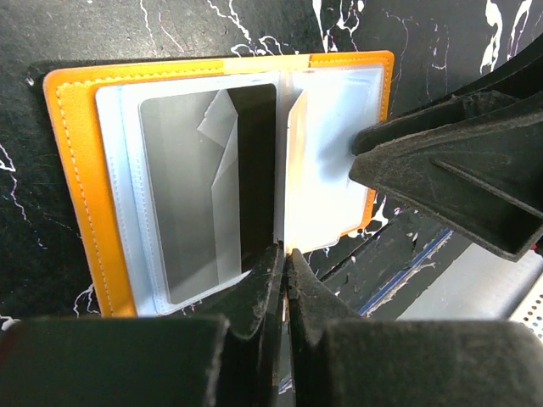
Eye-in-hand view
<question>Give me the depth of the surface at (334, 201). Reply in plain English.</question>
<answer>It's 19.9 cm away.</answer>
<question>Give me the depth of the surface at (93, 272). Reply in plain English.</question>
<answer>It's 13.7 cm away.</answer>
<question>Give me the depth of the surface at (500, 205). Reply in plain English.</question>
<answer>It's 15.2 cm away.</answer>
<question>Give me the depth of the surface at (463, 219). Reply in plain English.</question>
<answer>It's 15.8 cm away.</answer>
